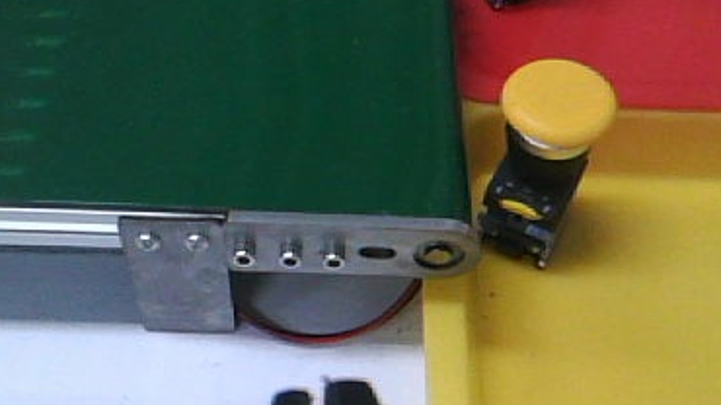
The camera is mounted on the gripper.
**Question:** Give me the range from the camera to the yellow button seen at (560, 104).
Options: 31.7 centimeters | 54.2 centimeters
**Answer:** 31.7 centimeters

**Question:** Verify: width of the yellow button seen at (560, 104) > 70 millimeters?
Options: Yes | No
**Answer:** No

